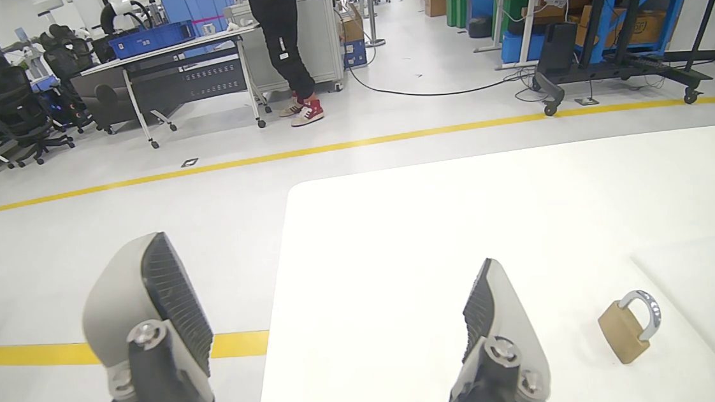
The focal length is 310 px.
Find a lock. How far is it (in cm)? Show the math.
Location: (629, 327)
Opposite edges: (618, 300), (648, 348)
Size in pixels = sqrt((648 - 618)^2 + (348 - 300)^2) = 57 px
Real size: about 4.3 cm
Distance = focal length * real size / size in pixels = 310 * 4.3 / 57 = 23.4 cm
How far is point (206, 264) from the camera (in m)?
1.55
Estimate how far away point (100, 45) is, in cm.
242.7
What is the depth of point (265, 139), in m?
2.44
